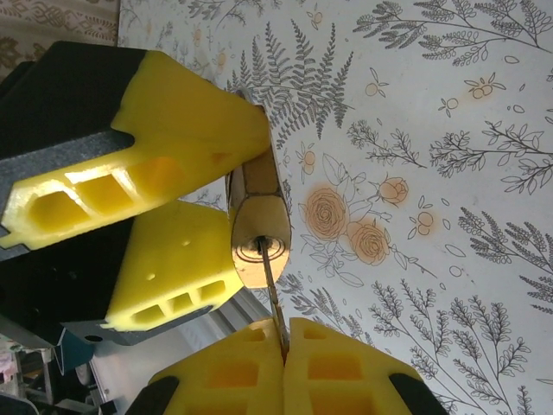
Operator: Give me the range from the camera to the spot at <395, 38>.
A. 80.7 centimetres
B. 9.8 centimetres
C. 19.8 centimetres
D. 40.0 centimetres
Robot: C
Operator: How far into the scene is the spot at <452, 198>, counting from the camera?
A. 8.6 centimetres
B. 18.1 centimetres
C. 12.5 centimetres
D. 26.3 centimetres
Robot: B
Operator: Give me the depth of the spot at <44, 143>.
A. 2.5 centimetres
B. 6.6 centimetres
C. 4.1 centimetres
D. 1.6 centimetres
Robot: B
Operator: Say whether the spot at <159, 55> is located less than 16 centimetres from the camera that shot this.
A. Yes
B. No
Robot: A
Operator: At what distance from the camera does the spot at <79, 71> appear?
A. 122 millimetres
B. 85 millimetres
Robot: B
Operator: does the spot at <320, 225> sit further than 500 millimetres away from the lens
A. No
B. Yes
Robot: A
